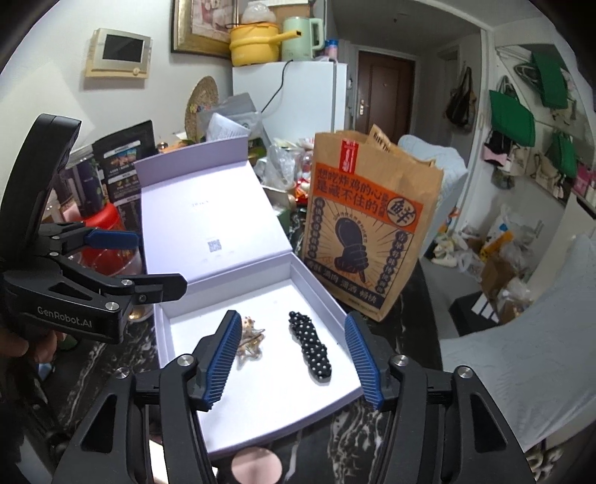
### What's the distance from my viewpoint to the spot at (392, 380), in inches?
About 2.8 inches.

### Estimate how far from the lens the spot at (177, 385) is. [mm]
About 62 millimetres.

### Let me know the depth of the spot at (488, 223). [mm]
About 1433 millimetres.

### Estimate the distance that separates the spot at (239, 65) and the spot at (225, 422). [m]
About 1.171 metres.

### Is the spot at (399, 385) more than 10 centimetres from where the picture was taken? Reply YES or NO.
NO.

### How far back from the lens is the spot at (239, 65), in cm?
About 74.1 centimetres.

